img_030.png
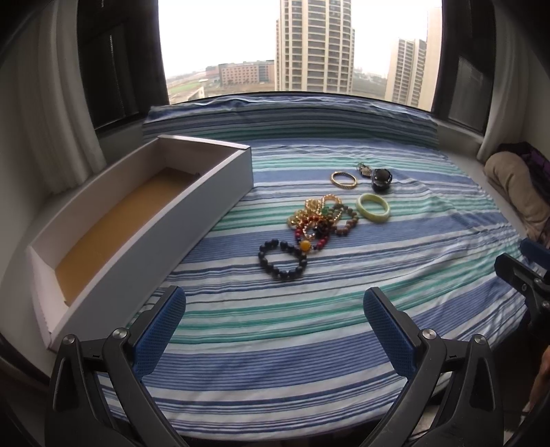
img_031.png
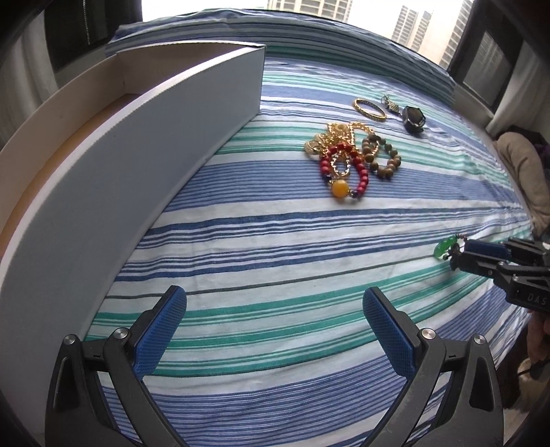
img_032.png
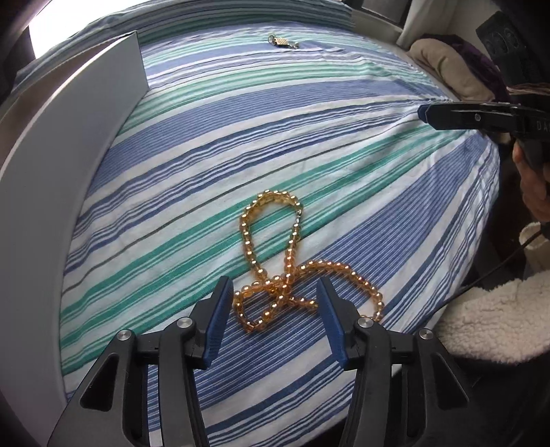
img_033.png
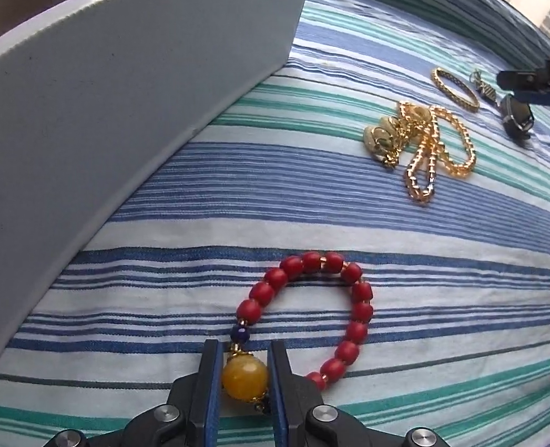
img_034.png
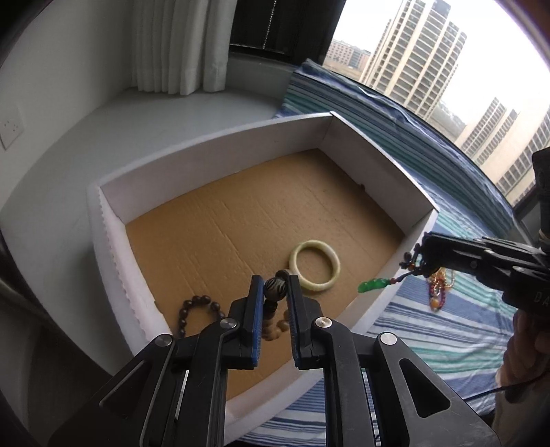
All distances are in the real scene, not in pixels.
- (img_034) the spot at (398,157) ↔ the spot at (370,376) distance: 70.3 centimetres
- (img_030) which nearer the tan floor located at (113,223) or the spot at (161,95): the tan floor located at (113,223)
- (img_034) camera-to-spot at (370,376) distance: 6.0 centimetres
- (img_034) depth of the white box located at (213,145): 28.6 centimetres
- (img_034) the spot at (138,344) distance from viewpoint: 12.6 centimetres
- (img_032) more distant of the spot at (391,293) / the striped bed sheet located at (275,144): the striped bed sheet located at (275,144)
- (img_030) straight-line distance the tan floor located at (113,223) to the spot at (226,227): 28.6 centimetres
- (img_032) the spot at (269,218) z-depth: 16.1 centimetres
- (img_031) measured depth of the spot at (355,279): 16.4 centimetres
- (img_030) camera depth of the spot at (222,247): 35.6 centimetres
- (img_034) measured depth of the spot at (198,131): 43.8 centimetres
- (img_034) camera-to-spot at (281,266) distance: 29.9 centimetres
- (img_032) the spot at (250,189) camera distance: 17.0 centimetres
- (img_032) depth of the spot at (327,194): 17.8 centimetres
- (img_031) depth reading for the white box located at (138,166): 12.0 centimetres
